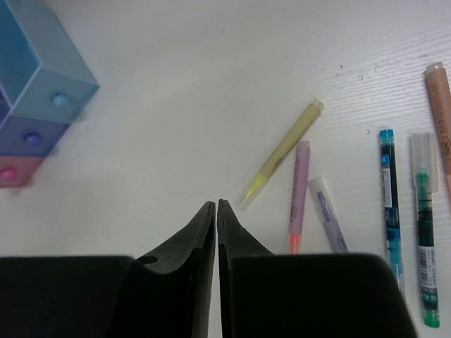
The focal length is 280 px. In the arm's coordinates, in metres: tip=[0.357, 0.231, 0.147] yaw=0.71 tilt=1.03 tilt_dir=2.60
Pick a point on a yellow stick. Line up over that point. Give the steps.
Yellow stick: at (282, 151)
Spot straight below the gripper: (281, 200)
Offset right in the picture ≈ 0.005 m
Offset up in the picture ≈ 0.044 m
Picture right, in the arm's axes = (cos(yaw), sin(yaw)) = (cos(0.71), sin(0.71)) = (0.758, 0.652)
Picture up, in the arm's axes = (-sin(yaw), cos(yaw)) = (-0.652, 0.758)
Move = offset right × picture right + offset up × picture up = 0.005 × (0.758, 0.652) + 0.044 × (-0.652, 0.758) = (-0.025, 0.037) m
New position = tip + move = (0.357, 0.231) + (-0.025, 0.037) = (0.332, 0.268) m
Length of the move = √((-0.025)² + 0.037²) = 0.045 m
Lined up before the move (within 0.02 m)? 0.045 ≥ 0.02, so no
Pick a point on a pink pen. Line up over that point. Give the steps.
Pink pen: at (299, 193)
Spot straight below the gripper: (281, 200)
Offset right in the picture ≈ 0.018 m
Offset up in the picture ≈ 0.006 m
Picture right, in the arm's axes = (cos(yaw), sin(yaw)) = (cos(0.71), sin(0.71)) = (0.758, 0.652)
Picture up, in the arm's axes = (-sin(yaw), cos(yaw)) = (-0.652, 0.758)
Move = offset right × picture right + offset up × picture up = 0.018 × (0.758, 0.652) + 0.006 × (-0.652, 0.758) = (0.010, 0.016) m
New position = tip + move = (0.357, 0.231) + (0.010, 0.016) = (0.367, 0.247) m
Length of the move = √(0.010² + 0.016²) = 0.019 m
Lined up before the move (within 0.02 m)? 0.019 < 0.02, so yes
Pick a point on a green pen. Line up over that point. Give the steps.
Green pen: at (424, 254)
Spot straight below the gripper: (281, 200)
Offset right in the picture ≈ 0.106 m
Offset up in the picture ≈ -0.039 m
Picture right, in the arm's axes = (cos(yaw), sin(yaw)) = (cos(0.71), sin(0.71)) = (0.758, 0.652)
Picture up, in the arm's axes = (-sin(yaw), cos(yaw)) = (-0.652, 0.758)
Move = offset right × picture right + offset up × picture up = 0.106 × (0.758, 0.652) + (-0.039) × (-0.652, 0.758) = (0.106, 0.040) m
New position = tip + move = (0.357, 0.231) + (0.106, 0.040) = (0.463, 0.271) m
Length of the move = √(0.106² + 0.040²) = 0.113 m
Lined up before the move (within 0.02 m)? 0.113 ≥ 0.02, so no
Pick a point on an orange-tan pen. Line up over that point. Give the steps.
Orange-tan pen: at (440, 113)
Spot straight below the gripper: (281, 200)
Offset right in the picture ≈ 0.120 m
Offset up in the picture ≈ 0.062 m
Picture right, in the arm's axes = (cos(yaw), sin(yaw)) = (cos(0.71), sin(0.71)) = (0.758, 0.652)
Picture up, in the arm's axes = (-sin(yaw), cos(yaw)) = (-0.652, 0.758)
Move = offset right × picture right + offset up × picture up = 0.120 × (0.758, 0.652) + 0.062 × (-0.652, 0.758) = (0.051, 0.125) m
New position = tip + move = (0.357, 0.231) + (0.051, 0.125) = (0.408, 0.356) m
Length of the move = √(0.051² + 0.125²) = 0.135 m
Lined up before the move (within 0.02 m)? 0.135 ≥ 0.02, so no
